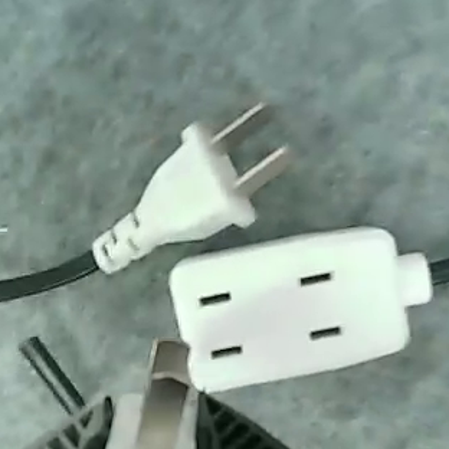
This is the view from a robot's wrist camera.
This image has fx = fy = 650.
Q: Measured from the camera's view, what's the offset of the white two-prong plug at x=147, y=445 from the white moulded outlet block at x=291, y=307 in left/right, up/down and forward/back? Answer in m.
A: Left 0.030m, then down 0.024m, then back 0.036m.
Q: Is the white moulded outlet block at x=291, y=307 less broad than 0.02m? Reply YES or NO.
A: NO.
